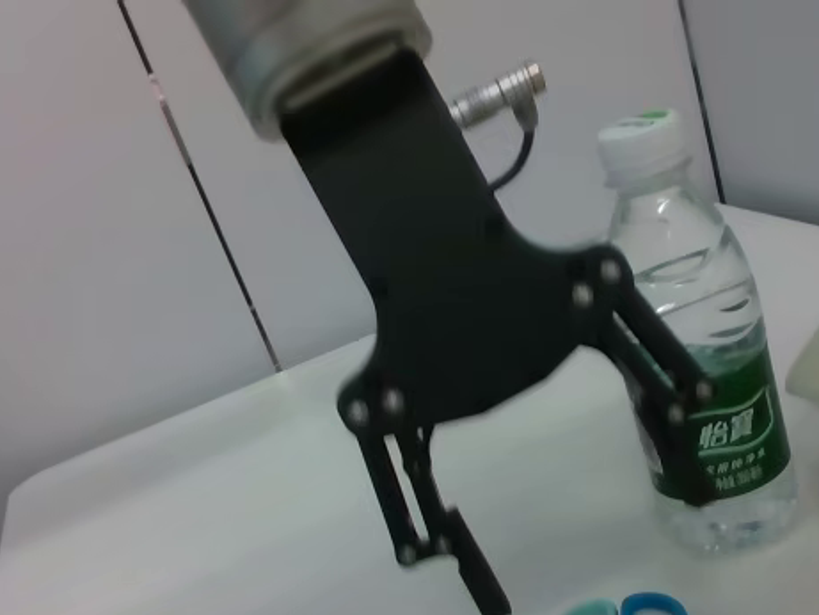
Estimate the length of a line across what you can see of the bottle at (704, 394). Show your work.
Real span: about 17.9 cm
Opposite edges: (648, 115), (736, 548)
Span in the image = sqrt((736 - 648)^2 + (548 - 115)^2) = 442 px
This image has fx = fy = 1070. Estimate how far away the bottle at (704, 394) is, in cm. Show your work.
Depth = focal length * real span / span in the image = 1070 * 17.9 / 442 = 43.3 cm
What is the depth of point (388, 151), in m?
0.283
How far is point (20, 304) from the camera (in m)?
0.787
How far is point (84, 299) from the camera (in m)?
0.802
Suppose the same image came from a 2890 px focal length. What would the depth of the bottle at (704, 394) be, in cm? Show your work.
Depth = focal length * real span / span in the image = 2890 * 17.9 / 442 = 117.0 cm
